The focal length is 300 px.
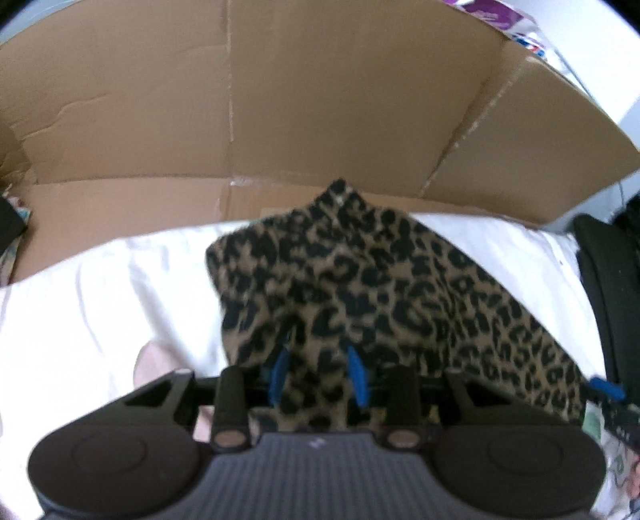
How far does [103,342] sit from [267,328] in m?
0.138

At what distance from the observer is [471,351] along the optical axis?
0.210 meters

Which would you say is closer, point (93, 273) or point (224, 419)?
point (224, 419)

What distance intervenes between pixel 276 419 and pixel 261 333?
5.2cm

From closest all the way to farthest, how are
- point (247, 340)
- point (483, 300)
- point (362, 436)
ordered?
point (362, 436)
point (247, 340)
point (483, 300)

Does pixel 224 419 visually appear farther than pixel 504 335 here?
No

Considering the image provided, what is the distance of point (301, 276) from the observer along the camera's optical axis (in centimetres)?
18.6

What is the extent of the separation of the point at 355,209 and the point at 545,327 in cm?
21.8

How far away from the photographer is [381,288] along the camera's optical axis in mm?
196

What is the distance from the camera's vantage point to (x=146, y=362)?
0.175 metres

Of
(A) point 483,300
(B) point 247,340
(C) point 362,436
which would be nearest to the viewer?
(C) point 362,436

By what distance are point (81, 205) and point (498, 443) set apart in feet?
1.240

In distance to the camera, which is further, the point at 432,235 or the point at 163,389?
the point at 432,235

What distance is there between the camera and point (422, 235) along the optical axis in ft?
0.770

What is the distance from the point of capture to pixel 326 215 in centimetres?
20.9

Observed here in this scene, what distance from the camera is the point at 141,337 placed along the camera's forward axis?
0.601ft

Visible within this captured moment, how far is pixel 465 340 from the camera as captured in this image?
0.215 metres

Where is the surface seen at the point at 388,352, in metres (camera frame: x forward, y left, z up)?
(0.175, -0.039, -0.049)

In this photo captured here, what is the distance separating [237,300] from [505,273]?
0.776 feet

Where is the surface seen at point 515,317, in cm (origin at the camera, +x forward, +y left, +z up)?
(22.5, -17.3, -4.0)

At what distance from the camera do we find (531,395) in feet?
0.654

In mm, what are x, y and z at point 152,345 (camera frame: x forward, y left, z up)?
(180, 123, -51)

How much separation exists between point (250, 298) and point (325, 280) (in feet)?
0.164
